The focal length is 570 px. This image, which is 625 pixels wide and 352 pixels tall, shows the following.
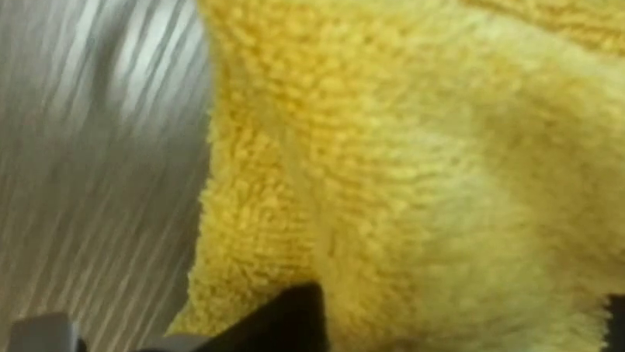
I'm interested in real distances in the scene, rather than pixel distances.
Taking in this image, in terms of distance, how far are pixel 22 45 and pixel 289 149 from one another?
63 mm

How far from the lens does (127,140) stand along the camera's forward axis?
13.4 centimetres

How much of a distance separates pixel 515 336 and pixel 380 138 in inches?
2.22

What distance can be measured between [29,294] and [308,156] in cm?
8.9

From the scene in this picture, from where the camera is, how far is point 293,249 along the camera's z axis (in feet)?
0.43

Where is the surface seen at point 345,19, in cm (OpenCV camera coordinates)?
(0.7, -3.0, 11.0)

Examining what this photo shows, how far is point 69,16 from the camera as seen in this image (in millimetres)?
126

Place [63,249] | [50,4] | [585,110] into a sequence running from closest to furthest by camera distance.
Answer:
[585,110], [50,4], [63,249]

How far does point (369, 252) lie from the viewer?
120 mm

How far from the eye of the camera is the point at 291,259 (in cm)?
13.2

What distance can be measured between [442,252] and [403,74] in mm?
38

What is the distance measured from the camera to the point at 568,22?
10.7 cm

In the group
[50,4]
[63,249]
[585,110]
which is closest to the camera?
[585,110]

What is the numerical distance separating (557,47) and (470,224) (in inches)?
1.53

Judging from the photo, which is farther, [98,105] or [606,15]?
[98,105]

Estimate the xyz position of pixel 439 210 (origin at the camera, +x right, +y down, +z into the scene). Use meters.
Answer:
(0.026, 0.007, 0.115)

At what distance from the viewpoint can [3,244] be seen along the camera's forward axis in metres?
0.15

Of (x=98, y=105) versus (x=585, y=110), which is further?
(x=98, y=105)

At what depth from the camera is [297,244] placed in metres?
0.13

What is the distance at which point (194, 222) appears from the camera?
0.454ft

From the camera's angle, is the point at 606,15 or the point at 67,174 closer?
the point at 606,15

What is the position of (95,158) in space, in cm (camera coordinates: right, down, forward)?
(-5.1, -0.4, 13.7)
